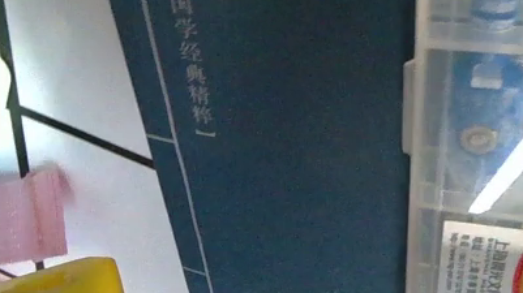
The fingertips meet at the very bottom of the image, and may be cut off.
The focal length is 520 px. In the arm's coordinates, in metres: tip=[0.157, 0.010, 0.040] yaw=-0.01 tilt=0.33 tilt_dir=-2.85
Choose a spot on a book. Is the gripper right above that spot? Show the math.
Book: pixel (288, 74)
Where the gripper would land: (357, 194)
Gap right in the image ≈ -0.014 m
Gap up in the image ≈ 0.029 m
Image right, in the arm's axes = (cos(yaw), sin(yaw)) = (cos(-0.01), sin(-0.01)) = (1.000, -0.010)
Image up, in the arm's axes = (-sin(yaw), cos(yaw)) = (0.010, 1.000)
Move = gap right × image right + gap up × image up = -0.014 × (1.000, -0.010) + 0.029 × (0.010, 1.000) = (-0.014, 0.029) m
Target = tip + move = (0.157, 0.010) + (-0.014, 0.029) = (0.143, 0.039) m
Length of the move = √((-0.014)² + 0.029²) = 0.032 m
Lined up (within 0.02 m)? 0.032 ≥ 0.02, so no
